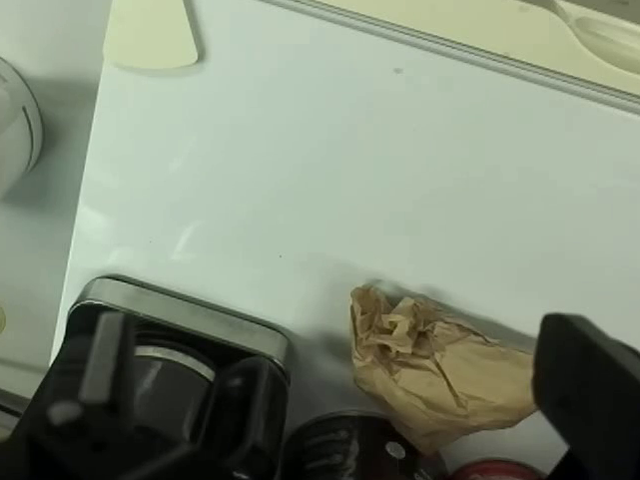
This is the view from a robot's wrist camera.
The z-distance from the camera to point (502, 399) is 23.0 inches.
In camera coordinates, point (531, 116) has a depth of 21.4 inches.
The distance from the camera to point (345, 61) comes out to 20.9 inches.
The camera sees point (234, 451) at a depth of 20.2 inches.
The estimated depth of point (585, 364) from the camera is 6.0 inches.
Along the camera's viewing axis, point (506, 242) is 23.3 inches out.
